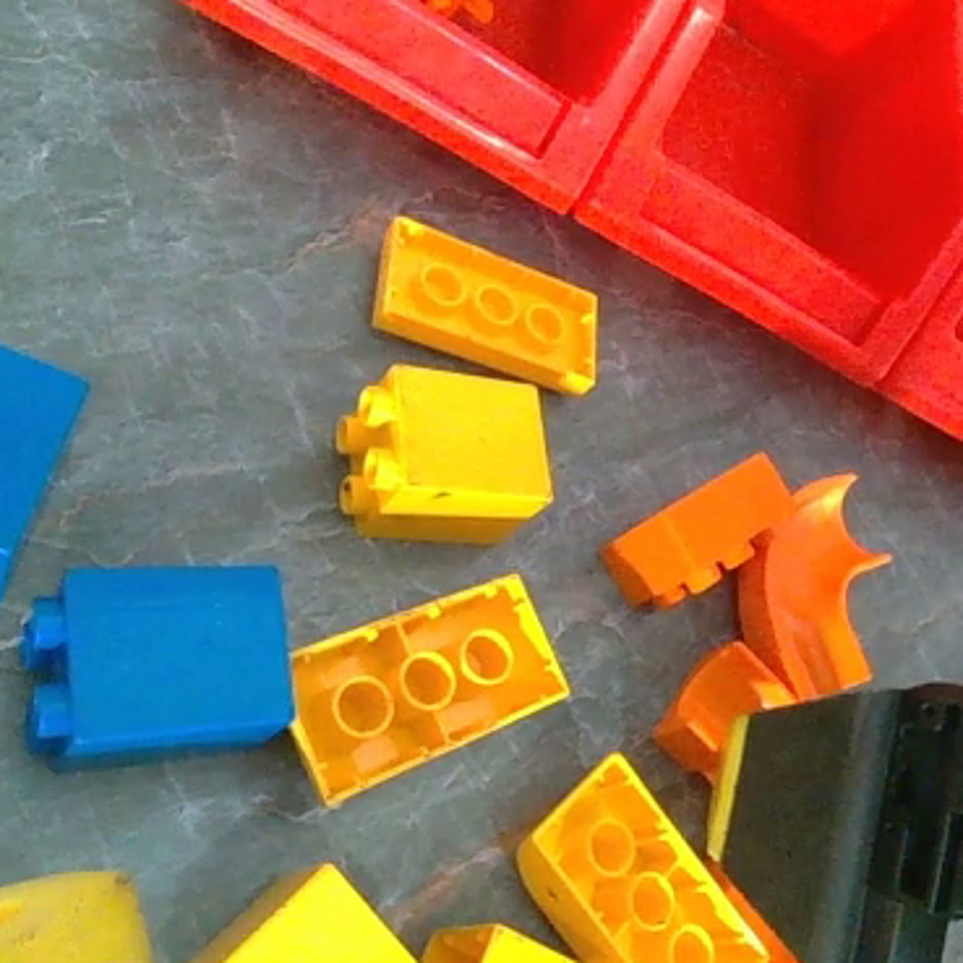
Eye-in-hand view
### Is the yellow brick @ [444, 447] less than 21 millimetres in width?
no

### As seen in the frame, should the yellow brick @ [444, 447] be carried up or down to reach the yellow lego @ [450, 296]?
up

